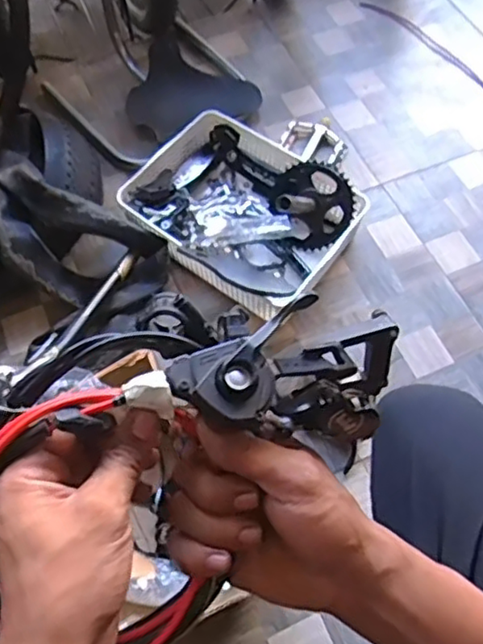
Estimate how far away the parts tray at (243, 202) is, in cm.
100.4
